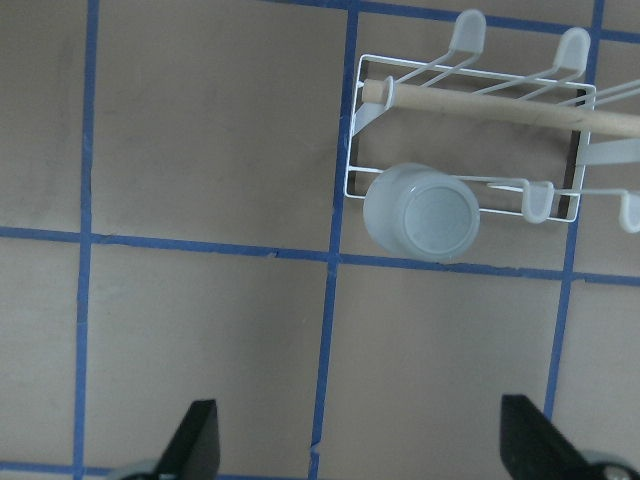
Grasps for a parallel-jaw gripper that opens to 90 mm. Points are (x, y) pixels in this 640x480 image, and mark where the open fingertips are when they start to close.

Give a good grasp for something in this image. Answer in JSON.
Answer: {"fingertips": [[397, 47], [399, 78]]}

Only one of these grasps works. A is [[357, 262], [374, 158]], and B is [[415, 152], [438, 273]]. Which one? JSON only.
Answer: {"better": "B", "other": "slips"}

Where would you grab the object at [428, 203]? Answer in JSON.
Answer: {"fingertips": [[407, 270], [437, 159]]}

